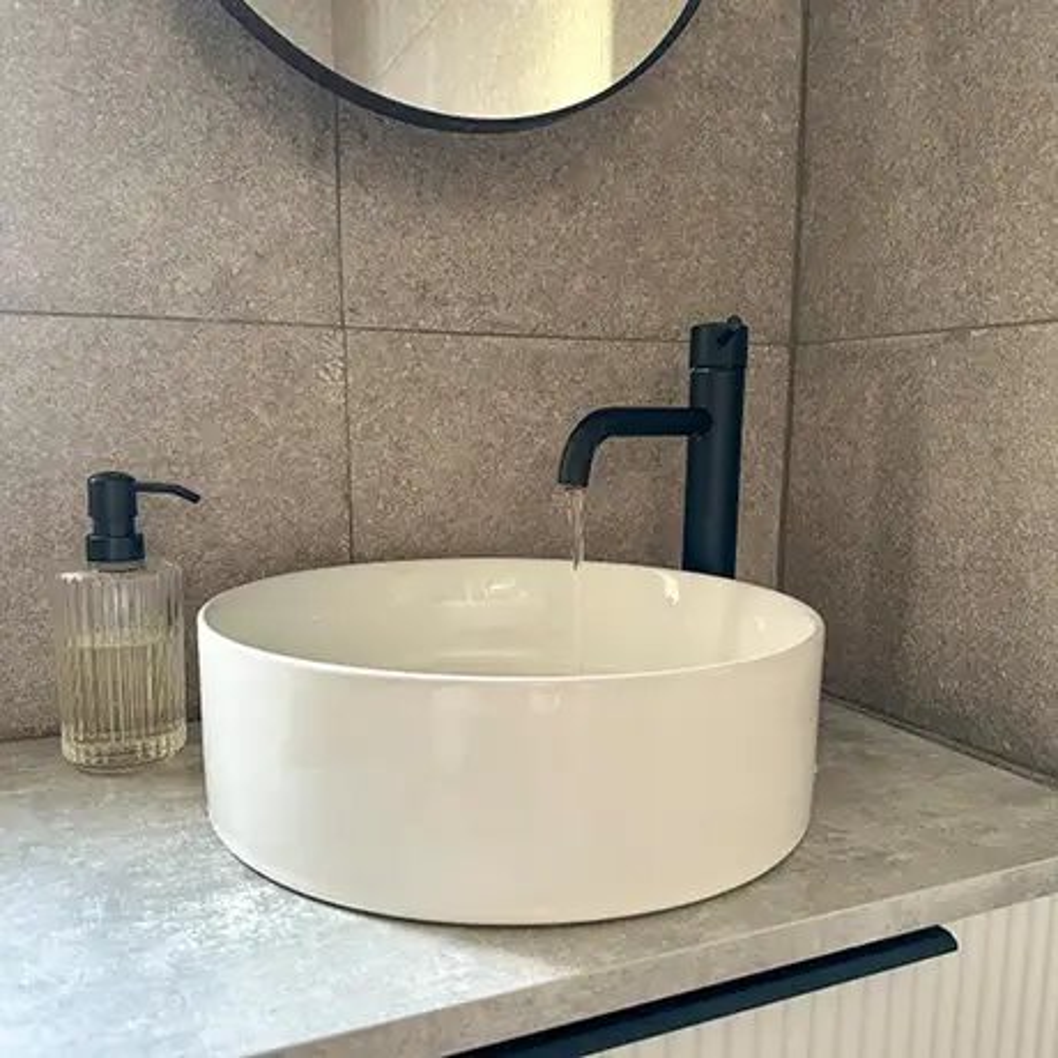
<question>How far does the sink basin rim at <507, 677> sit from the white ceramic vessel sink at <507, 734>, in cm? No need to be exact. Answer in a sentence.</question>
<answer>The direct distance between the white ceramic vessel sink at <507, 734> and the sink basin rim at <507, 677> works out to 9 cm.</answer>
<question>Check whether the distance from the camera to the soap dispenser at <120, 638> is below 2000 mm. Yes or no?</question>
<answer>Yes.</answer>
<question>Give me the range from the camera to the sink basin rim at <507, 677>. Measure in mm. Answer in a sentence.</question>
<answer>From where the picture was taken, the sink basin rim at <507, 677> is about 902 mm away.</answer>
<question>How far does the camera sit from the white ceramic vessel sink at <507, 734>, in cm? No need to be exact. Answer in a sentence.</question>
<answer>The white ceramic vessel sink at <507, 734> lies at roughly 81 cm from the camera.</answer>
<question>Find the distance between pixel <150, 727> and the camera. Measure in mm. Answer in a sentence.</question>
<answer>The estimated depth of pixel <150, 727> from the camera is 1052 mm.</answer>
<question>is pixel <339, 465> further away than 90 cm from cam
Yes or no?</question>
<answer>Yes.</answer>
